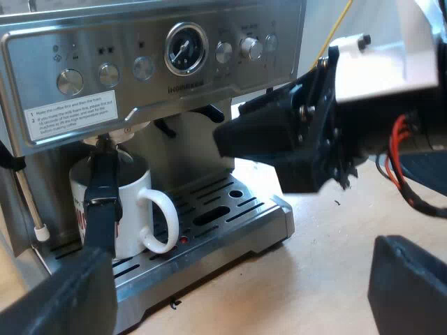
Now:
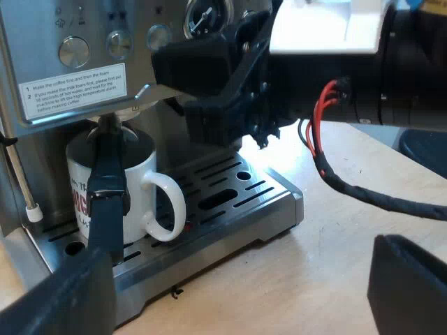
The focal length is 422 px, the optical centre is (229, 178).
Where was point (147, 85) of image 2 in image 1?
[135, 108]
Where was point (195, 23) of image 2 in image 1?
[175, 54]
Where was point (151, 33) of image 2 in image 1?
[136, 64]
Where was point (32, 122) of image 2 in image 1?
[36, 143]
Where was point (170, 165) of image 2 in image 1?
[166, 187]
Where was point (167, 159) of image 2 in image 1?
[164, 182]
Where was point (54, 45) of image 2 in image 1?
[53, 76]
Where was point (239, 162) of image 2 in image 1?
[232, 182]
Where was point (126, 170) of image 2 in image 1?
[121, 187]
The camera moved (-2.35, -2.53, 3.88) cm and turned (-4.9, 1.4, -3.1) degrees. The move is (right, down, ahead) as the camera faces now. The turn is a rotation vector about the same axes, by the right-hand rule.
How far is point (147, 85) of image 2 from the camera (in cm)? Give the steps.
Same point in image 1: (135, 108)
Lens distortion: small
Corrected for the turn = (135, 108) rotated by (4.9, -1.4, 3.1) degrees = (127, 64)
Shift in y = 64 - 85 = -21 px
Pixels from centre = 64 - 178 = -114 px
Depth = (focal length * move down - pixels from centre * move ahead) / shift = (422 * (-2.53) - (-114) * 3.88) / (-21) = (-1067.66 - (-442.32)) / (-21) = -625.34 / (-21) = 29.8 cm
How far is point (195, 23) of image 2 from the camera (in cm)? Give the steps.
Same point in image 1: (175, 54)
Lens distortion: small
Corrected for the turn = (175, 54) rotated by (4.9, -1.4, 3.1) degrees = (171, 10)
Shift in x = 171 - 195 = -24 px
Pixels from centre = 171 - 229 = -58 px
Depth = (focal length * move right - pixels from centre * move ahead) / shift = (422 * (-2.35) - (-58) * 3.88) / (-24) = (-991.7 - (-225.04)) / (-24) = -766.66 / (-24) = 31.9 cm
